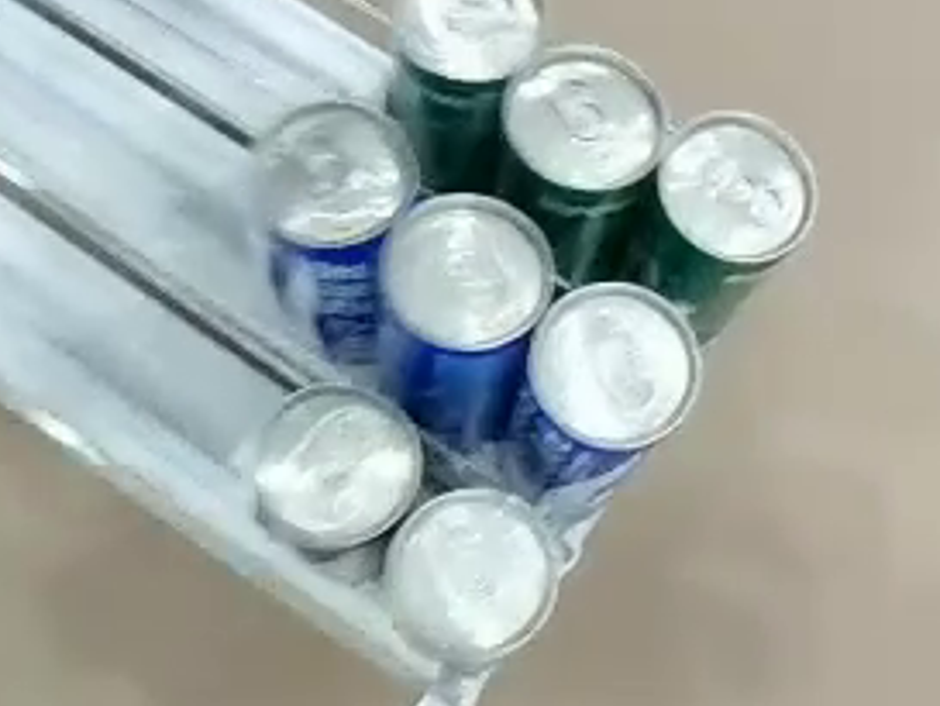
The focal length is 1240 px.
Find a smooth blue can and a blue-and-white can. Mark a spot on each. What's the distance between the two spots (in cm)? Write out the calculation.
Smooth blue can: at (335, 163), depth ≈ 38.0 cm
Blue-and-white can: at (466, 256), depth ≈ 37.2 cm
Gap in the image plane ≈ 5.1 cm
Depth gap = 38.0 - 37.2 = 0.8 cm
Straight-line distance = √(gap in the image plane² + depth gap²) = √(5.1² + 0.8²) = 5.2 cm
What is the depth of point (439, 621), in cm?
37.3
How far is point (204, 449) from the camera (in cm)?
50.2
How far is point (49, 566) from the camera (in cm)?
50.1
